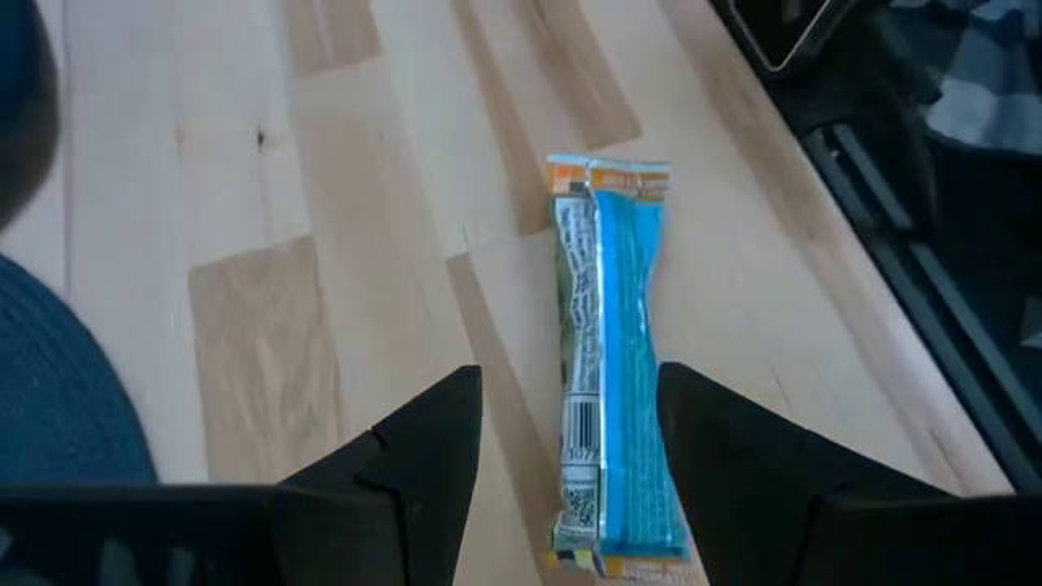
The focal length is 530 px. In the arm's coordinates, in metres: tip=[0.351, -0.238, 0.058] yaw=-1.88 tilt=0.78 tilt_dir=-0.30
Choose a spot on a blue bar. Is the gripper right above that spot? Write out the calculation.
Blue bar: at (616, 368)
Where the gripper would land: (562, 428)
Gap right in the picture ≈ 0.016 m
Gap up in the picture ≈ 0.017 m
Picture right, in the arm's axes = (cos(yaw), sin(yaw)) = (cos(-1.88), sin(-1.88)) = (-0.304, -0.953)
Picture up, in the arm's axes = (-sin(yaw), cos(yaw)) = (0.953, -0.304)
Move = gap right × picture right + gap up × picture up = 0.016 × (-0.304, -0.953) + 0.017 × (0.953, -0.304) = (0.011, -0.020) m
Goal = tip + move = (0.351, -0.238) + (0.011, -0.020) = (0.362, -0.258) m
Length of the move = √(0.011² + (-0.020)²) = 0.023 m
Lined up (within 0.02 m)? 0.023 ≥ 0.02, so no
